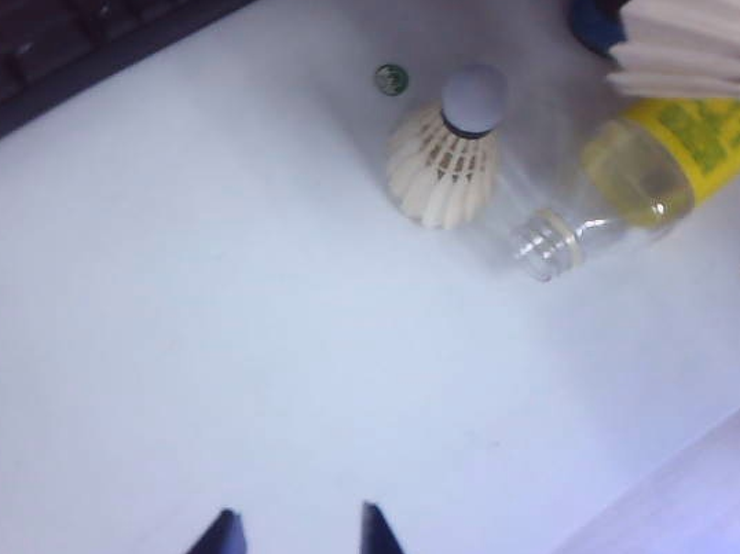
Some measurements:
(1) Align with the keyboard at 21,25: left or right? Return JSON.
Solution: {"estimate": "left"}
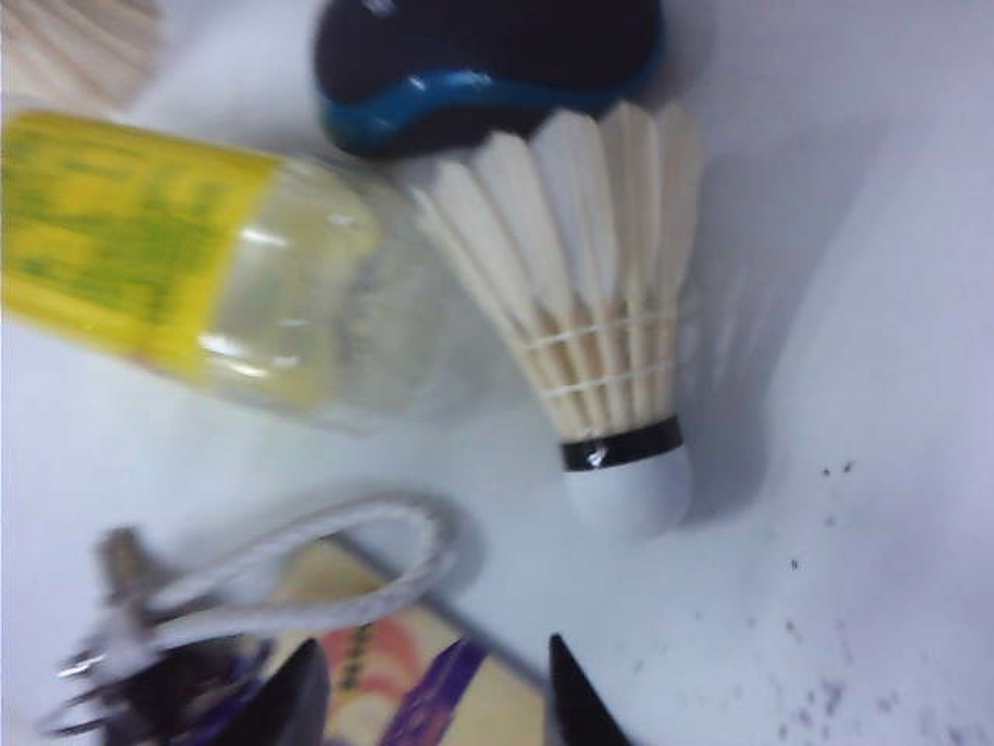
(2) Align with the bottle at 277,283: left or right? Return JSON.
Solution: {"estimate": "left"}
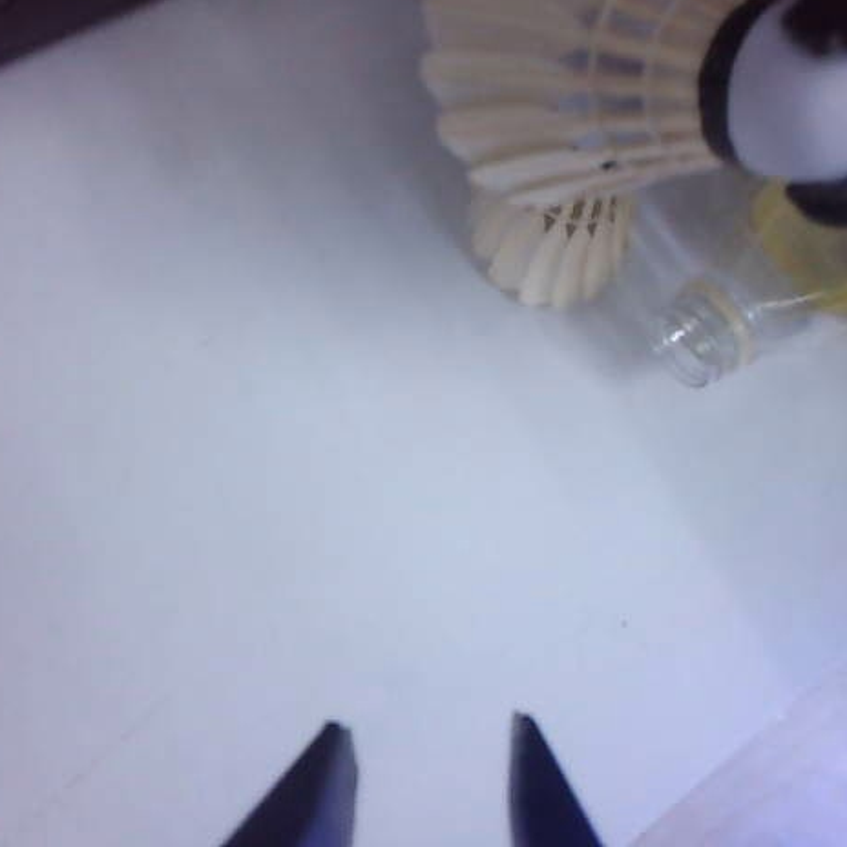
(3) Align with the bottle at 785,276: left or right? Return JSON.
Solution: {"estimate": "right"}
